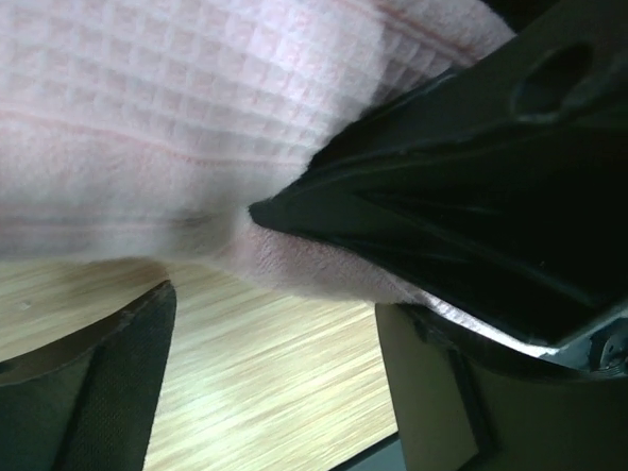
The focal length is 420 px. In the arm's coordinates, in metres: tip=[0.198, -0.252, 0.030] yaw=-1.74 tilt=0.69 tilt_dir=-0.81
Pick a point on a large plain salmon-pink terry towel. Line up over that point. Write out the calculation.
Large plain salmon-pink terry towel: pixel (123, 117)
Going straight down, the gripper lands at: (257, 273)
Offset right in the picture: about -0.052 m
Offset up in the picture: about 0.064 m
Picture right, in the arm's axes = (cos(yaw), sin(yaw)) = (cos(-1.74), sin(-1.74)) = (-0.168, -0.986)
Picture up, in the arm's axes = (-sin(yaw), cos(yaw)) = (0.986, -0.168)
Move = offset right * picture right + offset up * picture up = -0.052 * (-0.168, -0.986) + 0.064 * (0.986, -0.168) = (0.072, 0.041) m
Goal = tip + move = (0.198, -0.252) + (0.072, 0.041) = (0.270, -0.211) m
Length of the move = sqrt(0.072^2 + 0.041^2) = 0.083 m
Already lined up (within 0.02 m)? 0.083 >= 0.02, so no
